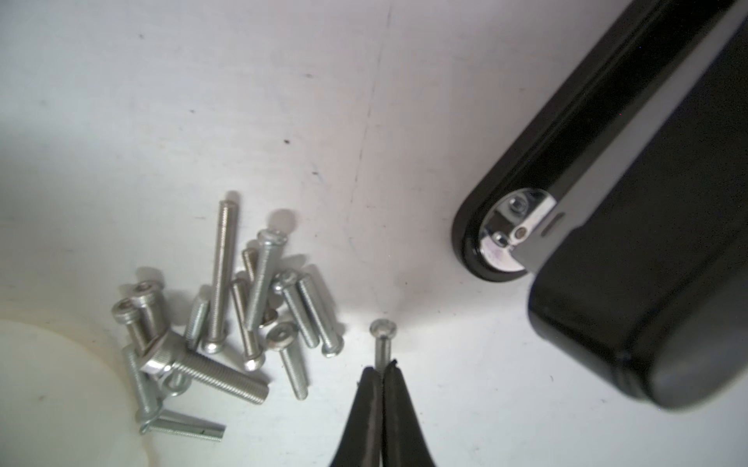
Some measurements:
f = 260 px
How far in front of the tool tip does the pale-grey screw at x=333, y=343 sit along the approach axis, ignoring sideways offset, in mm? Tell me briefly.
About 13 millimeters, forward only.
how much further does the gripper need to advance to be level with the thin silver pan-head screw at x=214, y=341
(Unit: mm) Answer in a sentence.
The thin silver pan-head screw at x=214, y=341 is 9 millimeters ahead.
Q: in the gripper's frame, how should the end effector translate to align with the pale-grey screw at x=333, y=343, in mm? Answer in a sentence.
I'd say 17 millimeters left and 3 millimeters up.
